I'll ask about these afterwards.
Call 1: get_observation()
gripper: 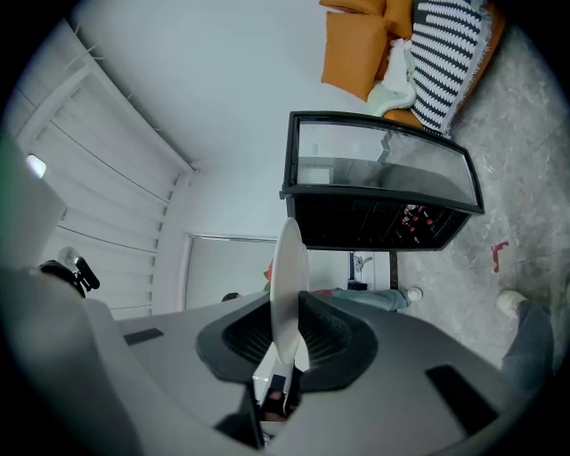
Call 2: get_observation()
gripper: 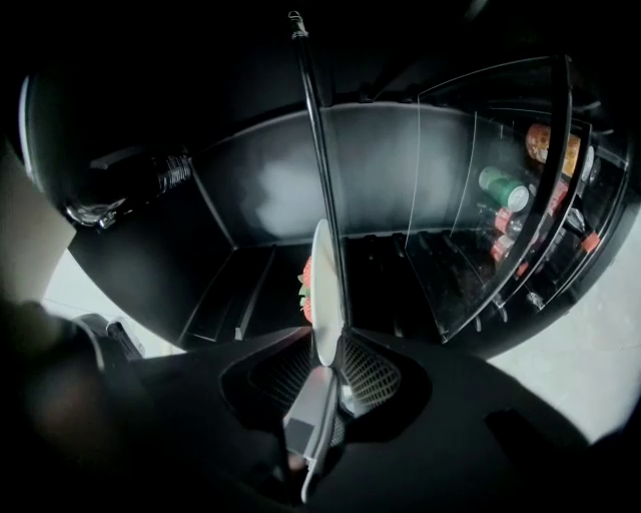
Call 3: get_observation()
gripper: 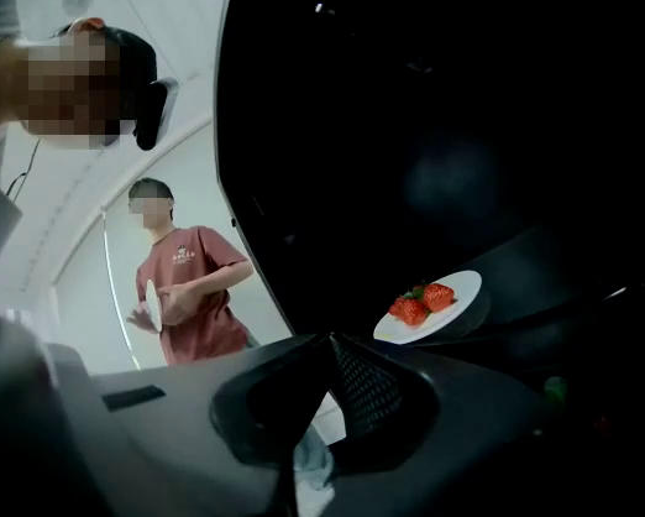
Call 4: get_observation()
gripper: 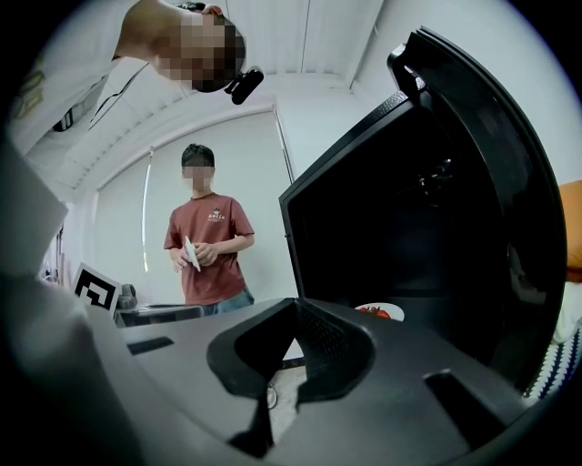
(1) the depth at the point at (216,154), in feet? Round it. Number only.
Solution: 4
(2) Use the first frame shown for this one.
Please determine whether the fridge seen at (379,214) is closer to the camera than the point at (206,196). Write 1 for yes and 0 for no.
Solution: 1
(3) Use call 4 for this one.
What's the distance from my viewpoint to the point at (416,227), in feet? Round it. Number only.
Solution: 1
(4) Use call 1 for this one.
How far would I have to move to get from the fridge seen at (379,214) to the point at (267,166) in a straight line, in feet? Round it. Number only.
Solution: 4
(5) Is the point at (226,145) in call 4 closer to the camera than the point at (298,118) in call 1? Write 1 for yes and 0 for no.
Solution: 0
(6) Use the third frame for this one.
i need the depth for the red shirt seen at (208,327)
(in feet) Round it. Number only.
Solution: 2
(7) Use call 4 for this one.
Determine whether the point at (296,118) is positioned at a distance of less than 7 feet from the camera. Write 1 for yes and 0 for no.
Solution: 1
